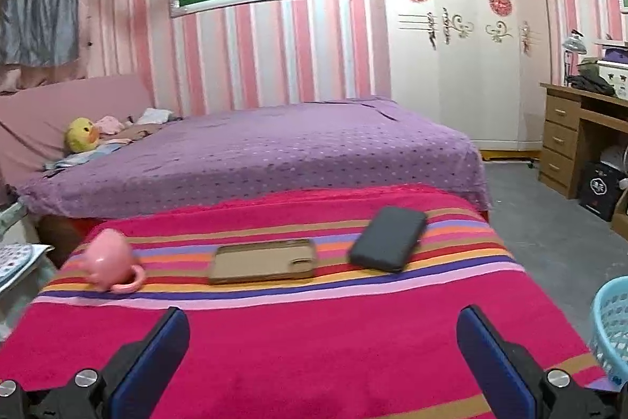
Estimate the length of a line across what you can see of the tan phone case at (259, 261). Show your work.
Physical span ≈ 15.4 cm
Opposite edges: (209, 265), (317, 257)
Span in the image = √((317 − 209)² + (265 − 257)²) = 108 px
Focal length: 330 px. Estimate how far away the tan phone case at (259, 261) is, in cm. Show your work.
Distance from the camera = focal length × physical span / span in the image = 330 × 15.4 / 108 = 47.1 cm
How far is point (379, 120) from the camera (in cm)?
152.6
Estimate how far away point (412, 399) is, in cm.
23.8
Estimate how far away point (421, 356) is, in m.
0.279
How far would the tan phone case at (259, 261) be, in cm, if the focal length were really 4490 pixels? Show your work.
Distance from the camera = focal length × physical span / span in the image = 4490 × 15.4 / 108 = 640.2 cm
